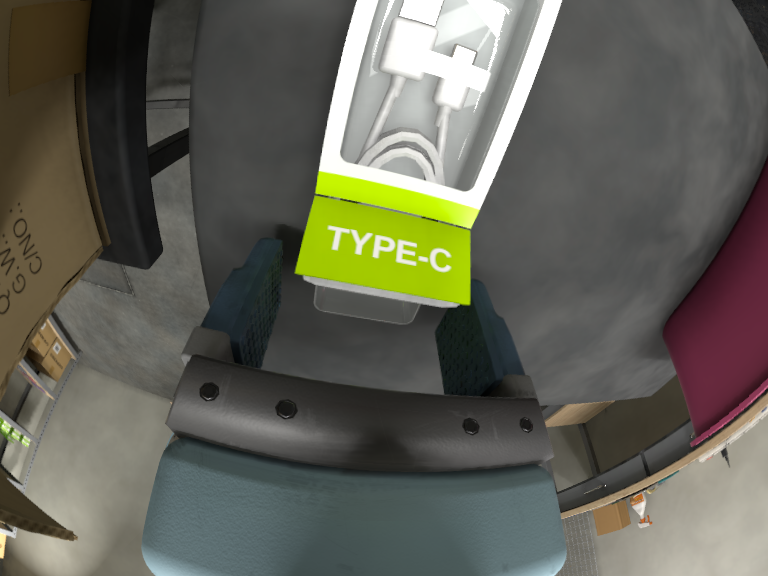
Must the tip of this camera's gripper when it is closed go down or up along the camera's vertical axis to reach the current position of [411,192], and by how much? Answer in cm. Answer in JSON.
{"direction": "up", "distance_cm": 3.1}

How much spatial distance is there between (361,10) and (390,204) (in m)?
0.059

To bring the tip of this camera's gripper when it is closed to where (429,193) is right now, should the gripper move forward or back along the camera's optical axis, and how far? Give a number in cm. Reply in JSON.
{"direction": "back", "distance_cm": 4.4}

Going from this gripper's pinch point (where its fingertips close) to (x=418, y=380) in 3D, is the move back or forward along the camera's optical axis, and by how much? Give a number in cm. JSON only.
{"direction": "forward", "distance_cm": 7.8}

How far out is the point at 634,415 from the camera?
51.77 inches

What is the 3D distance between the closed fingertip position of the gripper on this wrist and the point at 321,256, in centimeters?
5.2

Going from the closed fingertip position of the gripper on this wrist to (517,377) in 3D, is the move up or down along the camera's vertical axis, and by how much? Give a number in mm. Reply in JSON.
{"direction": "down", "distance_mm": 28}

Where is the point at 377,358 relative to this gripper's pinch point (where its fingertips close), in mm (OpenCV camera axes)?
(3, 44, 58)

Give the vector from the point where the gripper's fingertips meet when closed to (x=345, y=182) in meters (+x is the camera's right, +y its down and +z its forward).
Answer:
(-0.004, -0.033, -0.046)

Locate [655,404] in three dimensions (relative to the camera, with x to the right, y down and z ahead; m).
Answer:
(1.675, 0.719, 1.180)

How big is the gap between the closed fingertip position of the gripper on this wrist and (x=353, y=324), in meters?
0.042

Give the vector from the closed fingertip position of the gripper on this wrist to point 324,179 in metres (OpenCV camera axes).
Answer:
(-0.011, -0.034, -0.047)

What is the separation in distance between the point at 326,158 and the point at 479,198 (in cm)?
4.9

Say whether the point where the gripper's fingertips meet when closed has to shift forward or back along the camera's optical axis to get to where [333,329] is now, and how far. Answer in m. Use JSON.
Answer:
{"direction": "forward", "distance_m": 0.039}

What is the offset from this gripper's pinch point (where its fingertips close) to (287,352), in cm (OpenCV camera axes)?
(-5.6, 4.1, 5.4)

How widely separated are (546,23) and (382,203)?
0.076 metres

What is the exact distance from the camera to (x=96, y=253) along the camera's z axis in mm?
145

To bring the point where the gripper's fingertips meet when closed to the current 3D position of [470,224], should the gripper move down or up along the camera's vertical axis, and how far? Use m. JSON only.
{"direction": "up", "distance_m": 0.023}

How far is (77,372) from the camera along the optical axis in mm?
1637

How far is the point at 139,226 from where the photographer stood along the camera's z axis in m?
0.159
